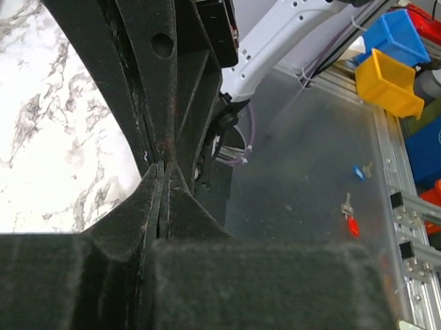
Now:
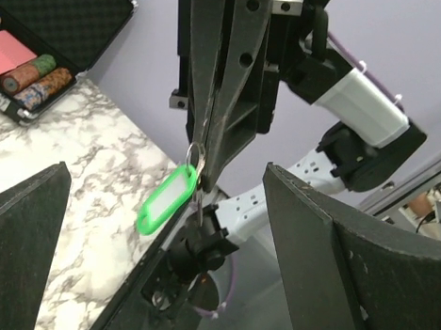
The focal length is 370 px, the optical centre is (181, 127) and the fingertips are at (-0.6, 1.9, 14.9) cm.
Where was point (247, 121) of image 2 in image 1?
[208, 71]
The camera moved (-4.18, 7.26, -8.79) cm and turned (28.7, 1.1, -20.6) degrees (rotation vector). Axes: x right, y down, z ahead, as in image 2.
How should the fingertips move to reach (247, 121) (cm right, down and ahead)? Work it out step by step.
Match in image 1: (208, 71)
Lens distortion: small
With the camera's turn undone = (208, 71) rotated by (-28.7, -1.1, 20.6) degrees = (186, 271)
Parallax in y = 271 − 121 = 150 px
Pixels from centre = 271 − 127 = 144 px
Depth = (focal length × move down − pixels from centre × move ahead) ÷ parallax = (370 × 7.26 − 144 × (-8.79)) ÷ 150 = (2686.2 − (-1265.76)) ÷ 150 = 3951.96 ÷ 150 = 26.3 cm
Right of the camera = (x − centre x) × depth ÷ focal length = (247 − 181) × 26.3 ÷ 370 = 4.7 cm
Down from the camera = (y − centre y) × depth ÷ focal length = (121 − 127) × 26.3 ÷ 370 = -0.4 cm
From the fingertips = (right, down, depth) − fingertips = (4.7, -0.4, 26.3) − (-0.6, 1.9, 14.9) = (5.3, -2.3, 11.4) cm
If I closed now, would that point be between the fingertips? no
